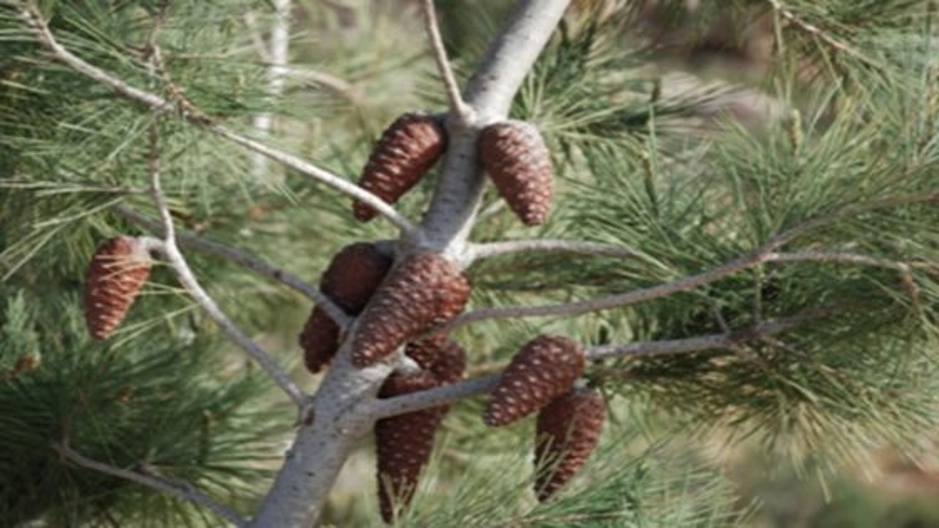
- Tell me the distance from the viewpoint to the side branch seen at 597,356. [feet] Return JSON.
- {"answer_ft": 6.3}
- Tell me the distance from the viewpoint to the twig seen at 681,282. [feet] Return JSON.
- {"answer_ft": 6.1}
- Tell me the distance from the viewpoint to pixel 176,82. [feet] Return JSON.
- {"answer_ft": 6.1}
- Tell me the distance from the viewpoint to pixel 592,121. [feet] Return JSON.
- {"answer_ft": 7.3}
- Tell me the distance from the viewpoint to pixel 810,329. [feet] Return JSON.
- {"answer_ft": 6.3}
